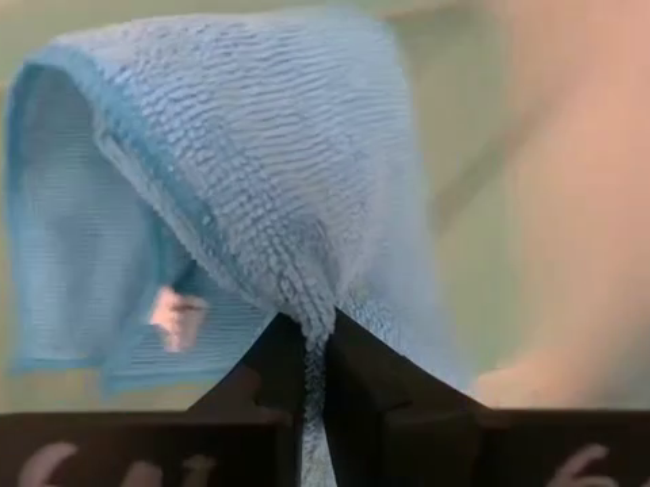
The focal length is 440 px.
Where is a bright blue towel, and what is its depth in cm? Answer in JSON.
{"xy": [233, 176], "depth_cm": 9.5}
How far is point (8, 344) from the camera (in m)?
0.17
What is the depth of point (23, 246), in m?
0.16
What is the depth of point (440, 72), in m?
0.17
